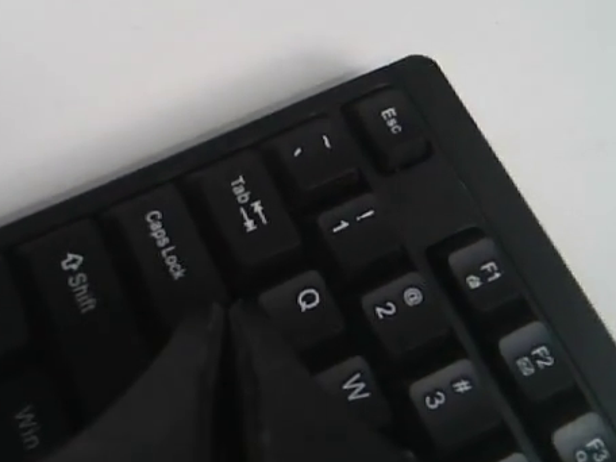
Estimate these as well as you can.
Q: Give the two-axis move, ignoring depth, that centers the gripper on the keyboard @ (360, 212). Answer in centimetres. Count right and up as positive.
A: (+2.9, +2.2)
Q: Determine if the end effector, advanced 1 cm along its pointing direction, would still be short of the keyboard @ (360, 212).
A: Yes
